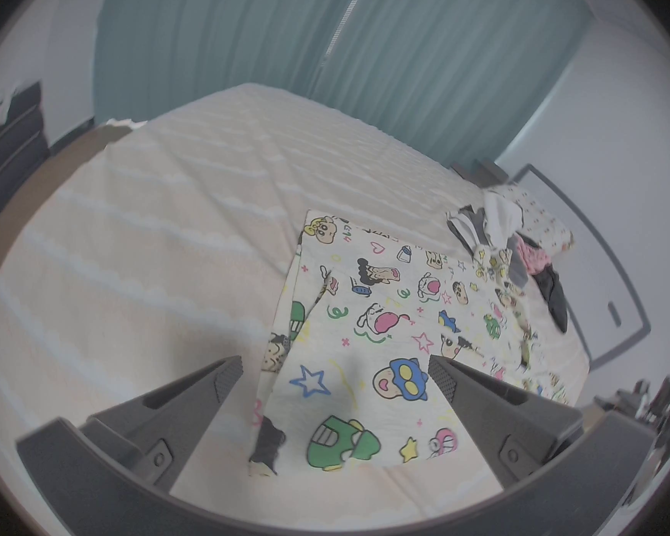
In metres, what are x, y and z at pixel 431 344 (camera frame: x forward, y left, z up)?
(0.207, -0.111, -0.088)

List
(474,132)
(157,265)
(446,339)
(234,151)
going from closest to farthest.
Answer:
(157,265) → (446,339) → (234,151) → (474,132)

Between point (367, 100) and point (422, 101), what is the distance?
382 mm

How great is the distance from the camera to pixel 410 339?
198 millimetres

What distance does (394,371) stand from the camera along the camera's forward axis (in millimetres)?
164

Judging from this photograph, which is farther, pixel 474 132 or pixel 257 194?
pixel 474 132

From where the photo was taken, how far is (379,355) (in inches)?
6.68

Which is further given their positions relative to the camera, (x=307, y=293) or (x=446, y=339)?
(x=446, y=339)

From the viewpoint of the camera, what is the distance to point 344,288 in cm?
20.8

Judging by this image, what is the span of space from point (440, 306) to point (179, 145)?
19.65 inches

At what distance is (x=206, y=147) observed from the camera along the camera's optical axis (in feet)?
0.910

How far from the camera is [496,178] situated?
50.72 inches

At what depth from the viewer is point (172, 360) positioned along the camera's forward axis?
11.6 centimetres

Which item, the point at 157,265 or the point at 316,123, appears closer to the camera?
the point at 157,265

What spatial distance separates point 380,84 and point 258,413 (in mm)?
1499

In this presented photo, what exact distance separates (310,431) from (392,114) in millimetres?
1540

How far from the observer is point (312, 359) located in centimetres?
13.9

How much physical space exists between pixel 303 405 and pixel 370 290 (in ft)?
0.457

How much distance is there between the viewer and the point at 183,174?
0.218 meters

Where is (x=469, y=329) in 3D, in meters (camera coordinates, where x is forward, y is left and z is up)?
(0.255, -0.199, -0.092)

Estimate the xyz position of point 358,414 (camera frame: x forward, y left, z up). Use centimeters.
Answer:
(12.5, -1.7, -10.7)

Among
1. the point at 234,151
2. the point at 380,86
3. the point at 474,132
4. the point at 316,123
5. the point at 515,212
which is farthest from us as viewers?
the point at 474,132

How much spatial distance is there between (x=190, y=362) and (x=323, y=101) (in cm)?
139.6
